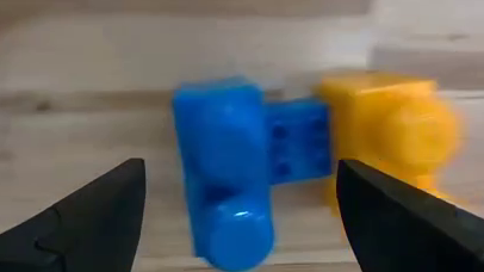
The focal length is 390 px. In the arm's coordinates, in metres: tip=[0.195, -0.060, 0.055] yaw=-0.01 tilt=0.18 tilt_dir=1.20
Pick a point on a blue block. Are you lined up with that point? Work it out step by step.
Blue block: pixel (225, 173)
Spot straight below the gripper: (237, 159)
Offset right in the picture: about -0.004 m
Offset up in the picture: about -0.004 m
Picture right, in the arm's axes = (cos(yaw), sin(yaw)) = (cos(-0.01), sin(-0.01)) = (1.000, -0.010)
Picture up, in the arm's axes = (-sin(yaw), cos(yaw)) = (0.010, 1.000)
Move = offset right * picture right + offset up * picture up = -0.004 * (1.000, -0.010) + (-0.004) * (0.010, 1.000) = (-0.004, -0.004) m
New position = tip + move = (0.195, -0.060) + (-0.004, -0.004) = (0.191, -0.064) m
Length of the move = sqrt((-0.004)^2 + (-0.004)^2) = 0.006 m
Lined up (within 0.02 m)? 0.006 < 0.02, so yes
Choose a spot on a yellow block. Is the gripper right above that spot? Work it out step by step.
Yellow block: pixel (386, 136)
Spot straight below the gripper: (237, 159)
Offset right in the picture: about 0.051 m
Offset up in the picture: about 0.007 m
Picture right, in the arm's axes = (cos(yaw), sin(yaw)) = (cos(-0.01), sin(-0.01)) = (1.000, -0.010)
Picture up, in the arm's axes = (-sin(yaw), cos(yaw)) = (0.010, 1.000)
Move = offset right * picture right + offset up * picture up = 0.051 * (1.000, -0.010) + 0.007 * (0.010, 1.000) = (0.051, 0.006) m
New position = tip + move = (0.195, -0.060) + (0.051, 0.006) = (0.246, -0.054) m
Length of the move = sqrt(0.051^2 + 0.006^2) = 0.051 m
Lined up (within 0.02 m)? 0.051 >= 0.02, so no
